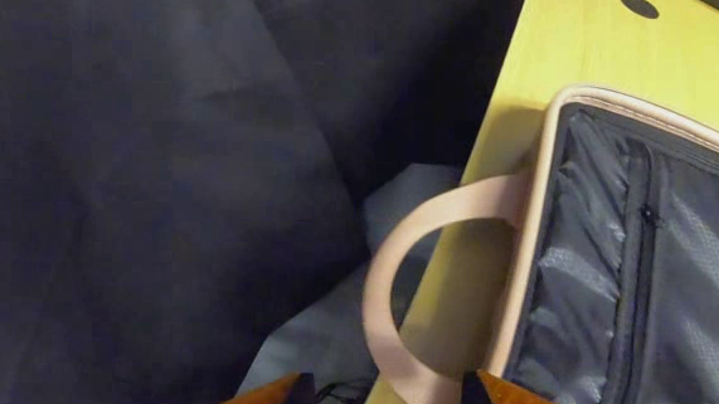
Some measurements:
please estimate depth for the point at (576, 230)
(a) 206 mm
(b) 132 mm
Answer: (a) 206 mm
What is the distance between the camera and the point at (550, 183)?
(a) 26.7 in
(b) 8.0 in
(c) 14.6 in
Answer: (b) 8.0 in
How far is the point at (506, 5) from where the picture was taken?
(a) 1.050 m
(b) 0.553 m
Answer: (b) 0.553 m
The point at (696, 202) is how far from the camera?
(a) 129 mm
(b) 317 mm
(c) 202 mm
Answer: (c) 202 mm
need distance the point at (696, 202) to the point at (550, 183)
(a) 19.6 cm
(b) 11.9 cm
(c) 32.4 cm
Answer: (b) 11.9 cm
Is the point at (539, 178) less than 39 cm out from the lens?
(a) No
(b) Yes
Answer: (b) Yes
